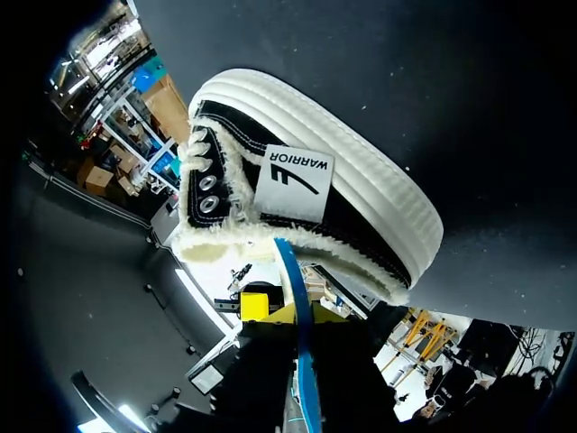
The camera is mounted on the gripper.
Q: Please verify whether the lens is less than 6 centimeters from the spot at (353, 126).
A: no
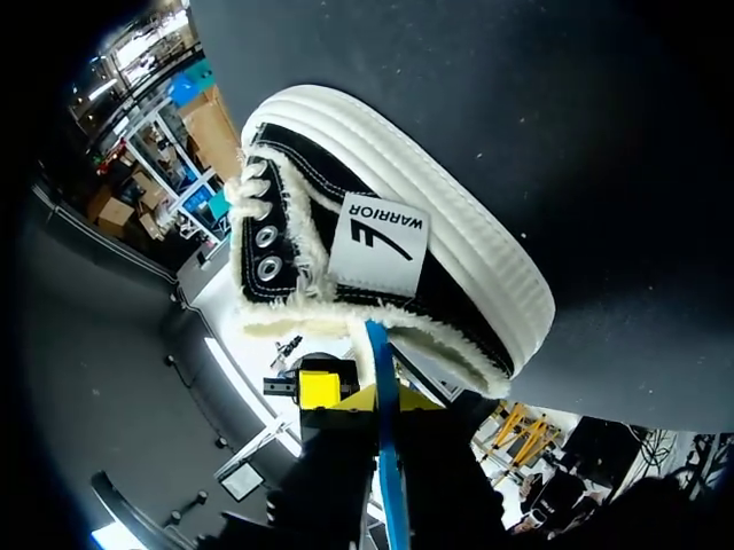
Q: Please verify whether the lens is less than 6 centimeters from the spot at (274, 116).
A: no
